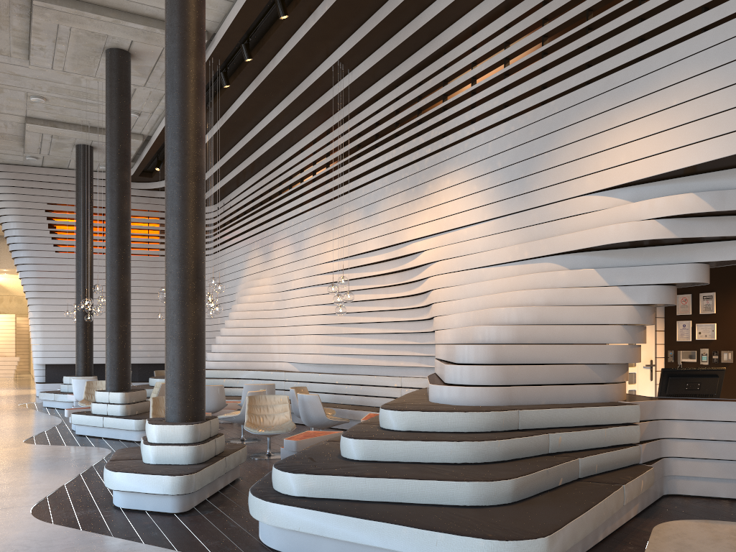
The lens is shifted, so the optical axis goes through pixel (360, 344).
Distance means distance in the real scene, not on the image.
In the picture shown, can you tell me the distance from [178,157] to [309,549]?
3.78 m

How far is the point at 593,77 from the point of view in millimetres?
6004

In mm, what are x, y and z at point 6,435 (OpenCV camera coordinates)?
(-5606, 1433, 10019)

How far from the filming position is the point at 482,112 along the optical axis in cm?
742

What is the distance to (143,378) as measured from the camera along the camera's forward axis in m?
18.3

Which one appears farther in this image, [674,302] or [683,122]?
[674,302]

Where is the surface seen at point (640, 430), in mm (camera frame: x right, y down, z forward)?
(2555, 781, 5779)

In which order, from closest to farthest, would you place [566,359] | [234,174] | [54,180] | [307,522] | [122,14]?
[307,522] → [566,359] → [122,14] → [234,174] → [54,180]

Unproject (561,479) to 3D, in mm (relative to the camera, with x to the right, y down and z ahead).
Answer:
(1503, 1010, 4736)

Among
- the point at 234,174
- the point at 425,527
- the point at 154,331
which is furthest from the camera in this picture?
the point at 154,331

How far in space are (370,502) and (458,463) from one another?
31.9 inches

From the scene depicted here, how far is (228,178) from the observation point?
15.4m

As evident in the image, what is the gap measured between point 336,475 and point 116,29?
317 inches

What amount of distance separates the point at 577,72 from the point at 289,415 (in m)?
5.20

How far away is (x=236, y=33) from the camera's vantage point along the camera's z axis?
9.19m

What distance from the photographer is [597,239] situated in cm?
584

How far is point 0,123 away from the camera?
44.2 feet

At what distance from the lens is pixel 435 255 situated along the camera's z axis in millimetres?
8259

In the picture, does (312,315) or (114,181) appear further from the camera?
(312,315)

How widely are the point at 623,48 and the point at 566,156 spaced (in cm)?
104

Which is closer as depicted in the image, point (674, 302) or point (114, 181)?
point (674, 302)

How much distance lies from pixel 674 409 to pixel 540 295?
5.38ft

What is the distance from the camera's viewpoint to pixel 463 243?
7.75 m
